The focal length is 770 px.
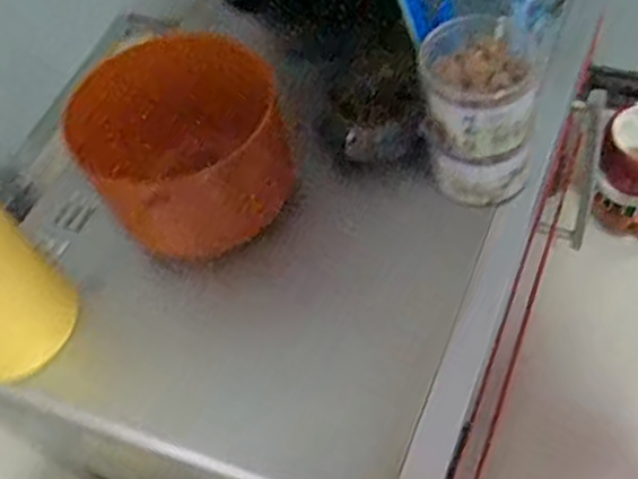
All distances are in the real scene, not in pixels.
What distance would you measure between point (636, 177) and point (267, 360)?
429 mm

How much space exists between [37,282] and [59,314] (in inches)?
1.01

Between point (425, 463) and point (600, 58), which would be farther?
point (600, 58)

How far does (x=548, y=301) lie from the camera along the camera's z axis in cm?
79.0

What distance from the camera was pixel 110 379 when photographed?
631 millimetres

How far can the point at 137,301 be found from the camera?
0.622 meters

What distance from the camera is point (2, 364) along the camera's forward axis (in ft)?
1.636

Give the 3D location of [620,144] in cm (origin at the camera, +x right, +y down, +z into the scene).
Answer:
(32.2, -10.2, 78.5)

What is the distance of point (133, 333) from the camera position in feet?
2.067

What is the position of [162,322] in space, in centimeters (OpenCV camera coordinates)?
(-11.9, 6.3, 63.0)

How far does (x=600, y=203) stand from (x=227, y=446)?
454 millimetres

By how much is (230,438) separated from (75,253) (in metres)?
0.197

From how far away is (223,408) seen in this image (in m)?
0.657

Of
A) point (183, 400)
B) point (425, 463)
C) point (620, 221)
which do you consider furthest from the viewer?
point (620, 221)

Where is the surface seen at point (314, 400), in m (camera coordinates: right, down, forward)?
(-0.001, 0.134, 0.664)

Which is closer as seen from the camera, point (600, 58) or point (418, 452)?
point (418, 452)

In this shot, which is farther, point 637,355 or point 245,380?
point 637,355

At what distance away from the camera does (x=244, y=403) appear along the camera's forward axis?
65.8 cm

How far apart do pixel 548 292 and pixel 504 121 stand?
14.82 inches

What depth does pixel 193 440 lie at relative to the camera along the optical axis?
2.149ft

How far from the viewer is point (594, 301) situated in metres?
0.795

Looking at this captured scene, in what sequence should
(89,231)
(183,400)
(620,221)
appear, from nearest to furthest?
(89,231) → (183,400) → (620,221)
